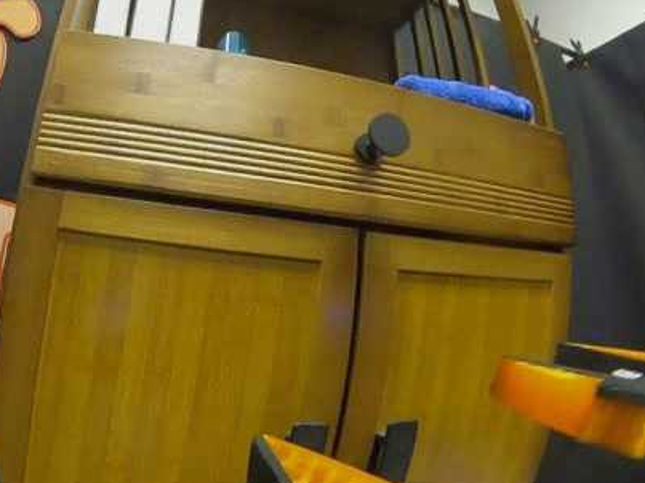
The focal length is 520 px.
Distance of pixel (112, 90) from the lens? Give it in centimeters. I'd say 36 cm.
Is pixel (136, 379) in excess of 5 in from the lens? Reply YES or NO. YES.
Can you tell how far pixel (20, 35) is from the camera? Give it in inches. Roughly 27 in.
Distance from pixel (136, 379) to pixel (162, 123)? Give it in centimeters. Straight line: 22 cm.
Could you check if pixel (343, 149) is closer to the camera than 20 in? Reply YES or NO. YES.
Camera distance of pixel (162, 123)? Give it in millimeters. Close to 365 mm.
